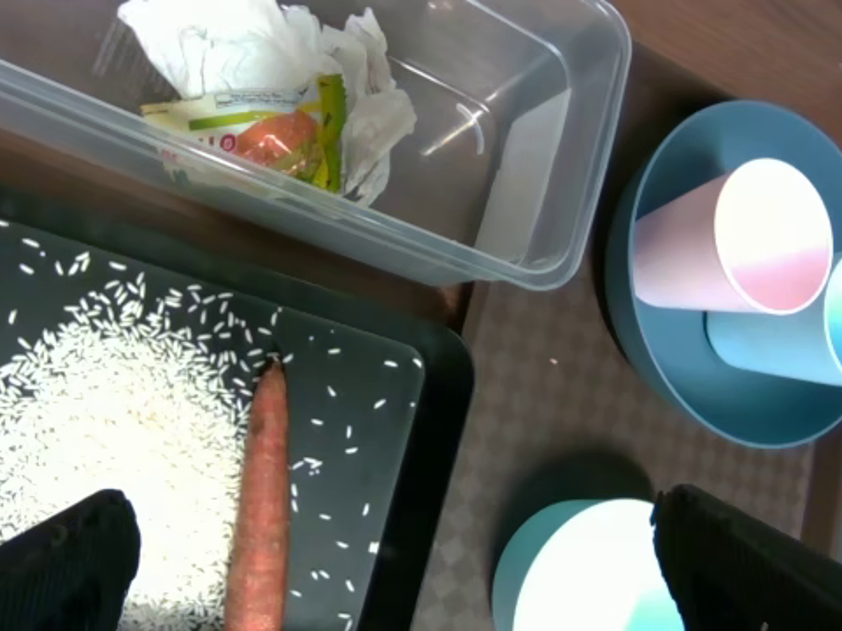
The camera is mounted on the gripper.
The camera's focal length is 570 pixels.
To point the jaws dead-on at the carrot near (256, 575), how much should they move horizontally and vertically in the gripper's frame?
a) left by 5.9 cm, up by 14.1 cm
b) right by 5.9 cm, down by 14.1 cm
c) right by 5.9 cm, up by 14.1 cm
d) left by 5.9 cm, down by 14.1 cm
d) left by 5.9 cm, down by 14.1 cm
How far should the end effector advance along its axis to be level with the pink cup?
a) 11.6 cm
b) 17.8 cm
b) 17.8 cm
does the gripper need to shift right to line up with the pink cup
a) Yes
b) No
a) Yes
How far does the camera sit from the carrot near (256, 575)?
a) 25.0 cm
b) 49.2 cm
a) 25.0 cm
